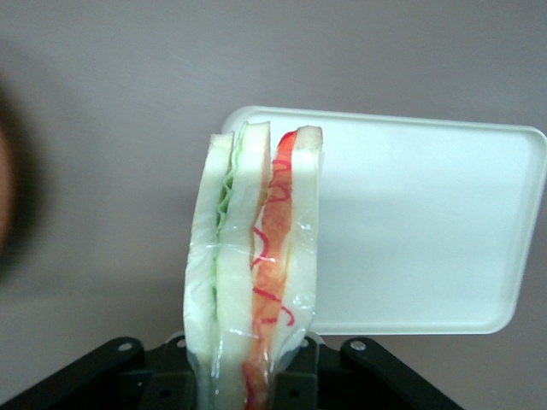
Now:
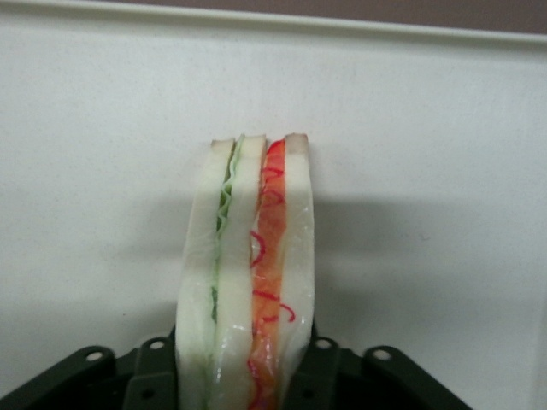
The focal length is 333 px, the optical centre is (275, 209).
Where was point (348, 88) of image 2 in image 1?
[426, 145]
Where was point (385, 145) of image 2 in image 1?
[440, 171]
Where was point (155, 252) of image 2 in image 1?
[336, 217]
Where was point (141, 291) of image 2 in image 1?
[327, 235]
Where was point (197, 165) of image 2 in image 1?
[358, 178]
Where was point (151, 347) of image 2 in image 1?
on the gripper
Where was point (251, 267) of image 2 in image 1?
moved
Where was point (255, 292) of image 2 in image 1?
moved
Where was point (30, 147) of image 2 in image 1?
hidden
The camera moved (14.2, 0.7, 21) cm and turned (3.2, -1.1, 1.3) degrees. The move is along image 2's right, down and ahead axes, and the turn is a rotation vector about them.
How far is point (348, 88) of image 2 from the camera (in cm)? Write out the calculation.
Same point in image 1: (426, 145)
Lens distortion: small
Without the rotation = (426, 145) rotated by (-3.2, 1.1, -1.3) degrees = (431, 160)
Disparity in x = 431 − 348 = 83 px
Pixels from centre = 431 − 275 = 156 px
Depth = (focal length × move right − pixels from centre × move ahead) / disparity = (333 × 14.2 − 156 × 21) / 83 = (4728.6 − 3276) / 83 = 1452.6 / 83 = 17.5 cm
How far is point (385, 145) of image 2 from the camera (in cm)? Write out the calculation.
Same point in image 1: (440, 171)
Lens distortion: small
Without the rotation = (440, 171) rotated by (-3.2, 1.1, -1.3) degrees = (446, 186)
Disparity in x = 446 − 385 = 61 px
Pixels from centre = 446 − 275 = 171 px
Depth = (focal length × move right − pixels from centre × move ahead) / disparity = (333 × 14.2 − 171 × 21) / 61 = (4728.6 − 3591) / 61 = 1137.6 / 61 = 18.6 cm
